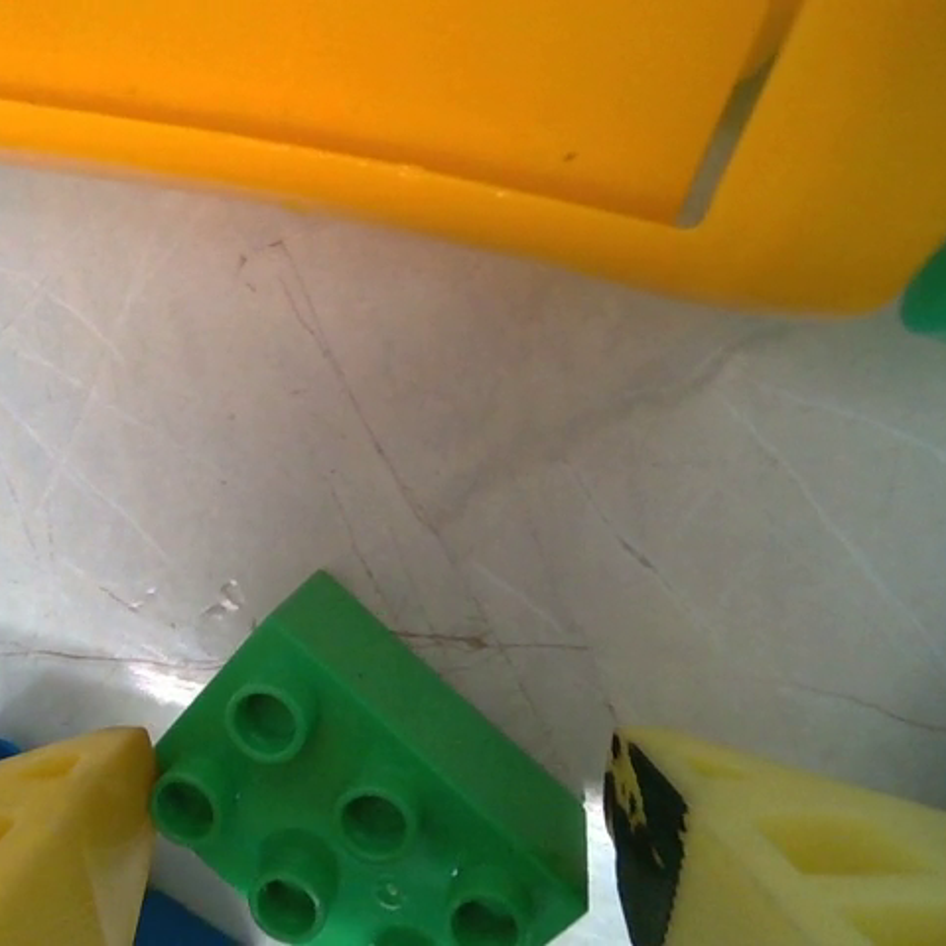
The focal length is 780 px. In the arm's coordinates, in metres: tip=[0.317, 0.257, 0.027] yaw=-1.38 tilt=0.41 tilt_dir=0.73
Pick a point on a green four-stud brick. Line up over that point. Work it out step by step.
Green four-stud brick: at (337, 812)
Going straight down, the gripper lands at: (379, 767)
Offset right in the picture ≈ -0.003 m
Offset up in the picture ≈ -0.001 m
Picture right, in the arm's axes = (cos(yaw), sin(yaw)) = (cos(-1.38), sin(-1.38)) = (0.190, -0.982)
Picture up, in the arm's axes = (-sin(yaw), cos(yaw)) = (0.982, 0.190)
Move = offset right × picture right + offset up × picture up = -0.003 × (0.190, -0.982) + (-0.001) × (0.982, 0.190) = (-0.002, 0.003) m
Goal = tip + move = (0.317, 0.257) + (-0.002, 0.003) = (0.315, 0.260) m
Length of the move = √((-0.002)² + 0.003²) = 0.004 m
Already lined up (within 0.02 m)? 0.004 < 0.02, so yes
